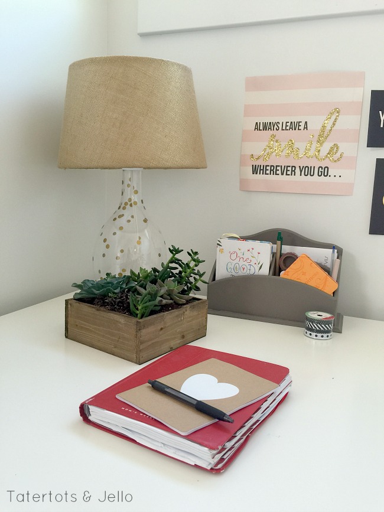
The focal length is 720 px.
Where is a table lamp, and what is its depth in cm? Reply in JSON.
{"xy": [130, 142], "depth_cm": 143.9}
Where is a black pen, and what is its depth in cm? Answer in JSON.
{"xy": [191, 401], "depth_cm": 104.5}
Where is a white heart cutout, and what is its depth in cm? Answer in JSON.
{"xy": [207, 387], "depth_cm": 109.9}
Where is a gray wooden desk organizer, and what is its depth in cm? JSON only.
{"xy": [273, 290], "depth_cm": 152.6}
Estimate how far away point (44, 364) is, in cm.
124.3
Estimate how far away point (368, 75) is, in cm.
156.5
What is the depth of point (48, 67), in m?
1.619
